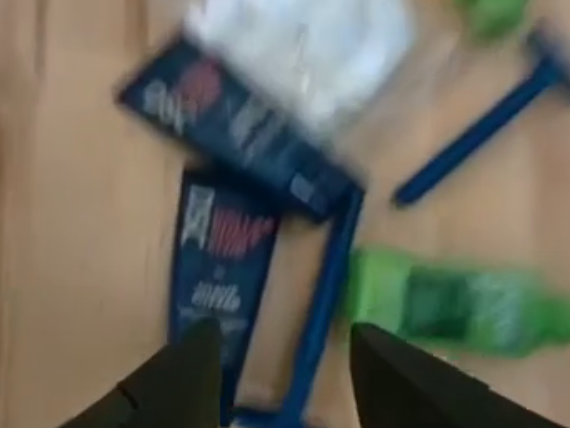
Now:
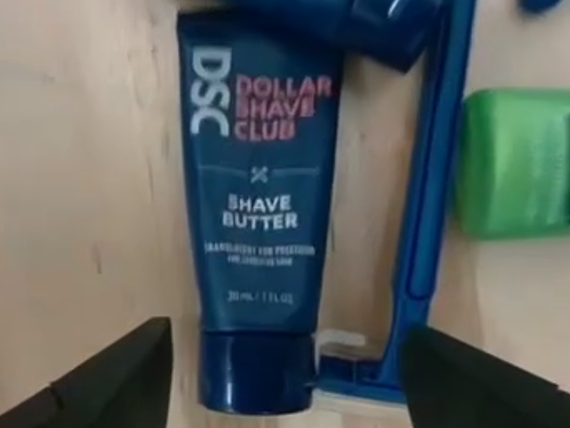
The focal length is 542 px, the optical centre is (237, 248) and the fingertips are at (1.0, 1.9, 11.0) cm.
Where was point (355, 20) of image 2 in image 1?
[291, 194]
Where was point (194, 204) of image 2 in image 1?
[175, 281]
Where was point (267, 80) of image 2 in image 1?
[234, 215]
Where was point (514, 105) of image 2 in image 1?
[380, 257]
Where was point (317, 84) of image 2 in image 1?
[264, 224]
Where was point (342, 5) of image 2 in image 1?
[284, 184]
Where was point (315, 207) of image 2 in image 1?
[252, 299]
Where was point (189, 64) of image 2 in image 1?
[187, 195]
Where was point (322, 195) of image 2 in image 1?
[257, 293]
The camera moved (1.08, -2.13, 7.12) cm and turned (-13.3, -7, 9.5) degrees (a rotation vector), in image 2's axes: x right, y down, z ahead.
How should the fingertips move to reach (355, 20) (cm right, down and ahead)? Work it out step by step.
Match in image 1: (291, 194)
Lens distortion: small, but there's too little parallax to triangulate reliably
Depth ~ 12.3 cm
Right of the camera = (x - centre x) * depth / focal length = (355 - 237) * 12.3 / 542 = 2.7 cm
Down from the camera = (y - centre y) * depth / focal length = (20 - 248) * 12.3 / 542 = -5.2 cm
Offset = (right, down, depth) - fingertips = (2.7, -5.2, 12.3) - (1.0, 1.9, 11.0) = (1.7, -7.1, 1.3) cm
Is that point where the fingertips would close? no
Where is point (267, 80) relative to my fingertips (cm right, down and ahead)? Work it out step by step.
Match in image 1: (234, 215)
Lens distortion: small
Without the rotation = (234, 215) rotated by (13.3, 7, -9.5) degrees = (285, 80)
Disparity in x = 285 - 267 = 18 px
Pixels from centre = 285 - 237 = 48 px
Depth = (focal length * move right - pixels from centre * move ahead) / disparity = (542 * 1.08 - 48 * 7.12) / 18 = (585.36 - 341.76) / 18 = 243.6 / 18 = 13.5 cm
Right of the camera = (x - centre x) * depth / focal length = (267 - 237) * 13.5 / 542 = 0.7 cm
Down from the camera = (y - centre y) * depth / focal length = (80 - 248) * 13.5 / 542 = -4.2 cm
Offset = (right, down, depth) - fingertips = (0.7, -4.2, 13.5) - (1.0, 1.9, 11.0) = (-0.3, -6.1, 2.5) cm
Is that point where the fingertips would close? no
